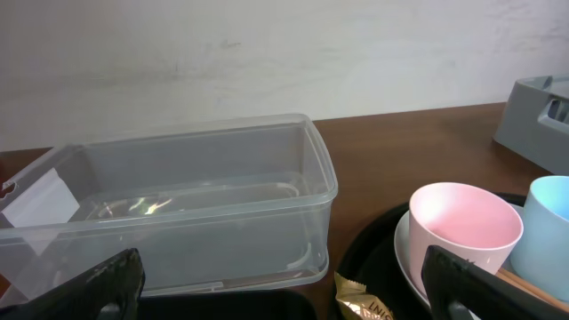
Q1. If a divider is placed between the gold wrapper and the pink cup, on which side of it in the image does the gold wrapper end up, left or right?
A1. left

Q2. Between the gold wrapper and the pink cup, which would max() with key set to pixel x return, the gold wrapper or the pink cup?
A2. the pink cup

